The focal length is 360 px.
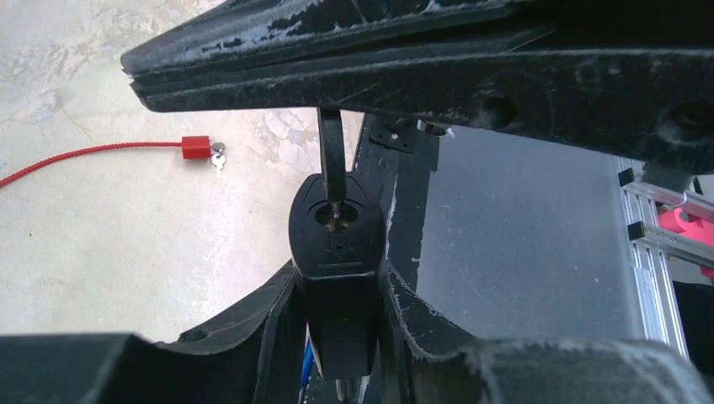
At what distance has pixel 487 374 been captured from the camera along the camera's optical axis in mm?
32

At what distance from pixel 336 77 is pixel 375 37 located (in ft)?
0.034

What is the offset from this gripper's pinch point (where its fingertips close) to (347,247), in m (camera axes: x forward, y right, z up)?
(-0.048, 0.004, 0.013)

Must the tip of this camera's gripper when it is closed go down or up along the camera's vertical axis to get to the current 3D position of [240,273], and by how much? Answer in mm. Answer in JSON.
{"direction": "down", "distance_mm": 52}

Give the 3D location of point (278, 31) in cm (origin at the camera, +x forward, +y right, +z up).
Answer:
(6.7, -1.6, 3.2)

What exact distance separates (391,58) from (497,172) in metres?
0.559

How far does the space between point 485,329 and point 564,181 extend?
1.070ft

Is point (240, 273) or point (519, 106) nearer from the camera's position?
point (519, 106)

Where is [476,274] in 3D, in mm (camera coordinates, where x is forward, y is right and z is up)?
(499, 158, -96)

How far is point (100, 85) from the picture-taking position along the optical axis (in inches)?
17.06

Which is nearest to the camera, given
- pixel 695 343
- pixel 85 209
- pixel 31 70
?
pixel 85 209

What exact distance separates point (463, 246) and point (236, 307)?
1.497ft

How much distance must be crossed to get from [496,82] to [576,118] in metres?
0.017

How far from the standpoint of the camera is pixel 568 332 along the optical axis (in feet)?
1.680

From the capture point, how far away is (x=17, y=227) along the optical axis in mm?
351

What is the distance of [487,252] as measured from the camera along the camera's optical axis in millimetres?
520

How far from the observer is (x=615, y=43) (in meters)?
0.061

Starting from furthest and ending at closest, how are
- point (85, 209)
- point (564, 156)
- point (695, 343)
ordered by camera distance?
point (695, 343) > point (564, 156) > point (85, 209)

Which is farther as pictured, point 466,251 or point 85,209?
point 466,251

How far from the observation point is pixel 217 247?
0.407 m

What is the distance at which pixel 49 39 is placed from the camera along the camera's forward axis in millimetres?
434

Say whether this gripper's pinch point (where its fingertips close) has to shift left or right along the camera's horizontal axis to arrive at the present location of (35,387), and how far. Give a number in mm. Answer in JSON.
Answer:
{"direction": "left", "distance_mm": 19}

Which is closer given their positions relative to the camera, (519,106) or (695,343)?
(519,106)

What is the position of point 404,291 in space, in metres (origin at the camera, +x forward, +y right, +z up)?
(0.101, 0.012, -0.024)

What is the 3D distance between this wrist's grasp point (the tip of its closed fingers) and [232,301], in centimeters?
28.8

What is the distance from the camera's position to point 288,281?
10.8 cm

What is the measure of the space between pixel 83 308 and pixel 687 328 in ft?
3.430
